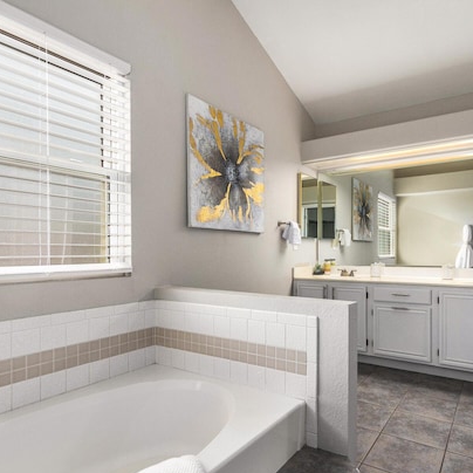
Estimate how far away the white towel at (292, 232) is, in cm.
354.7
